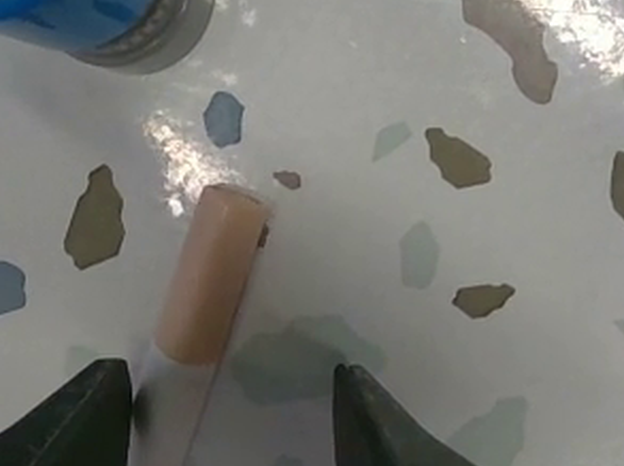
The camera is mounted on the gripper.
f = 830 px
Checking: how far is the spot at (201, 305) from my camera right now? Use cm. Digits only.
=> 14.8
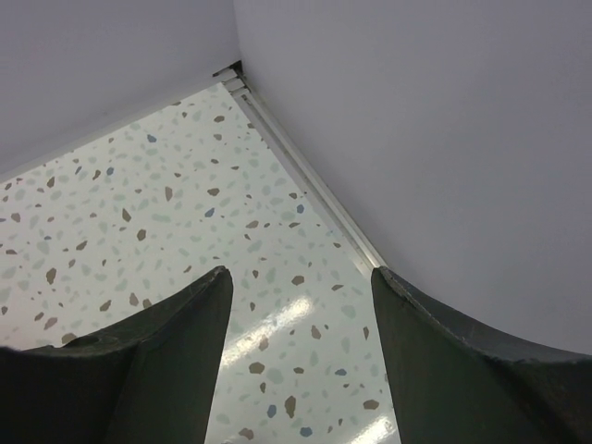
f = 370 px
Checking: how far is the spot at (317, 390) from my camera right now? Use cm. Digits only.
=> 49.0
